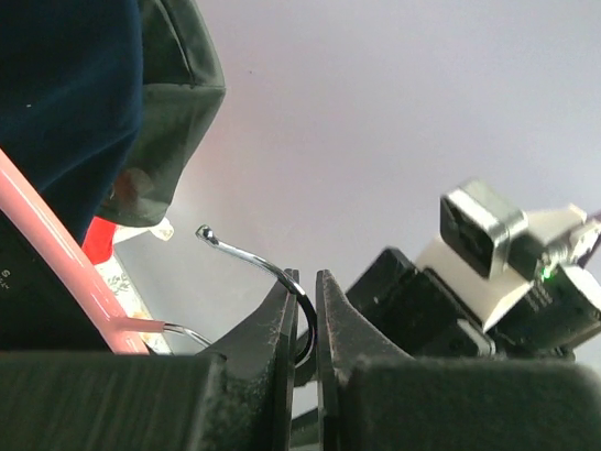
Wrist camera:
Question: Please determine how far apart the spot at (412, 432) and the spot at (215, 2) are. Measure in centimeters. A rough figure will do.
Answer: ~83 cm

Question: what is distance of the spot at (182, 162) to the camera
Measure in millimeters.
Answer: ~405 mm

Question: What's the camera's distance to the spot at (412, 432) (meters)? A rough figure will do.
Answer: ~0.03 m

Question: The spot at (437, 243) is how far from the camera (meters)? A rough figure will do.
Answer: ~0.26 m

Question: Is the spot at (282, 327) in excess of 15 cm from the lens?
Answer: nope

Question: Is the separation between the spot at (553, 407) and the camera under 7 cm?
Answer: yep

